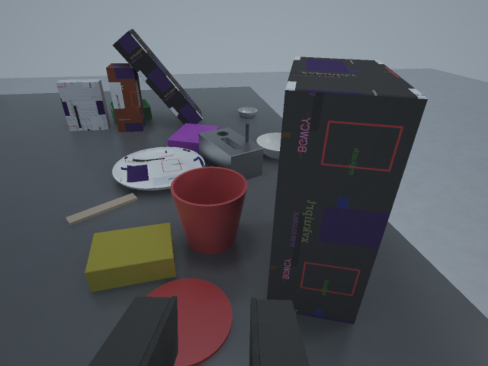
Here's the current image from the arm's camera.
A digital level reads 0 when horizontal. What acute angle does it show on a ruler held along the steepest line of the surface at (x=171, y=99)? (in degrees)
Roughly 90 degrees
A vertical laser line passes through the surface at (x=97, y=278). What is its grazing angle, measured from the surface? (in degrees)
Roughly 0 degrees
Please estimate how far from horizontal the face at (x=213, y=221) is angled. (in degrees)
Roughly 80 degrees
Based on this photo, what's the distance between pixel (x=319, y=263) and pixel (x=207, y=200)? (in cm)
Roughly 18.5 cm
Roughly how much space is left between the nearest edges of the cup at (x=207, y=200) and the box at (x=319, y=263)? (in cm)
Roughly 3.7 cm
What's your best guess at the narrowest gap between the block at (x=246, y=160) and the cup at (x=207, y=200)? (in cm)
Roughly 9.2 cm
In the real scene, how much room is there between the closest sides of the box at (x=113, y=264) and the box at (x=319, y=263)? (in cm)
Roughly 10.0 cm
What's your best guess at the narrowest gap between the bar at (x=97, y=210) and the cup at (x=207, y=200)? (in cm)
Roughly 11.1 cm
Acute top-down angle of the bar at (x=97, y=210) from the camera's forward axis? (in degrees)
Roughly 47 degrees
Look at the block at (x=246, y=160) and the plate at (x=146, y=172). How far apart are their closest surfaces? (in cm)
Roughly 0.5 cm
